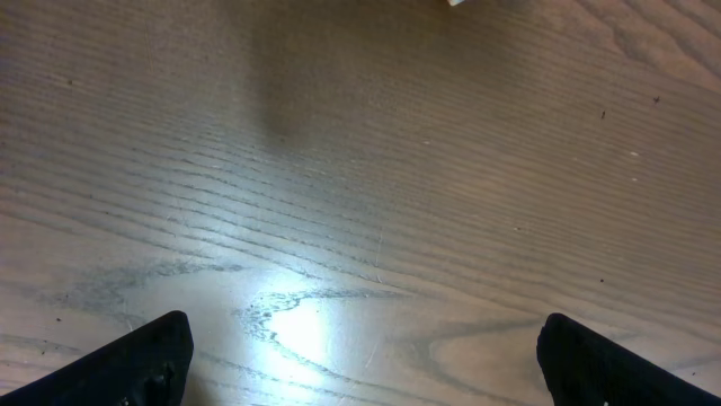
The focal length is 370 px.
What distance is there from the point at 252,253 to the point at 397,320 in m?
0.106

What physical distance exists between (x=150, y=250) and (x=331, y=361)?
0.441 feet

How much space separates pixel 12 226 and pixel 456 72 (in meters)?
0.256

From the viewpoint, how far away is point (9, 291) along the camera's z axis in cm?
20.0

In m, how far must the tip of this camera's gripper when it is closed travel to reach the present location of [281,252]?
0.135

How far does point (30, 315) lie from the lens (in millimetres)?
206

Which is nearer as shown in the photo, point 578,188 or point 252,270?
point 252,270

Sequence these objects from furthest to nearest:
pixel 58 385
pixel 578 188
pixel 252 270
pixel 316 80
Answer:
1. pixel 578 188
2. pixel 252 270
3. pixel 316 80
4. pixel 58 385

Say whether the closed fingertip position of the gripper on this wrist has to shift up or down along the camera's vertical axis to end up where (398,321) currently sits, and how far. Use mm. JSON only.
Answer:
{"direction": "down", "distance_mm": 46}

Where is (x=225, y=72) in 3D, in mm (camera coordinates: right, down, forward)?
(-72, -69, 190)

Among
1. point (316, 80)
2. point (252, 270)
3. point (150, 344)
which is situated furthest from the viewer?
point (252, 270)

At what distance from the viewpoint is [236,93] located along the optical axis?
0.194m

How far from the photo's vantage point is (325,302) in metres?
0.235

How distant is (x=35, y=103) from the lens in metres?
0.179

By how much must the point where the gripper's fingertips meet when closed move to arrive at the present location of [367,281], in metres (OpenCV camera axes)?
(0.004, 0.016, 0.141)

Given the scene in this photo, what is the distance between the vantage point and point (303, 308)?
0.766 feet

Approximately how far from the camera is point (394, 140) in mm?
215

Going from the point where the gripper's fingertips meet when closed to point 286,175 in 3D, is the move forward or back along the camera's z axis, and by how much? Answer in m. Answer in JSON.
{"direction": "forward", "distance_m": 0.115}

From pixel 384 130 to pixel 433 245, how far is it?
0.081 m

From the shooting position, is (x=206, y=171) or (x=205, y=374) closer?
(x=206, y=171)

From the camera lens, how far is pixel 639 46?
0.226 meters

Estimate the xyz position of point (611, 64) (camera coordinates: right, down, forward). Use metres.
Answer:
(0.155, -0.087, 0.226)

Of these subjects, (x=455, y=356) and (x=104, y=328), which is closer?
(x=104, y=328)

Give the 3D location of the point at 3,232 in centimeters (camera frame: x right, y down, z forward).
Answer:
(-19.0, 1.5, 19.2)

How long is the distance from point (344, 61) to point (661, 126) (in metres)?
0.218

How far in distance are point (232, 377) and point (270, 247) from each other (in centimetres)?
9.4

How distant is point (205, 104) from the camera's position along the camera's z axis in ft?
0.632
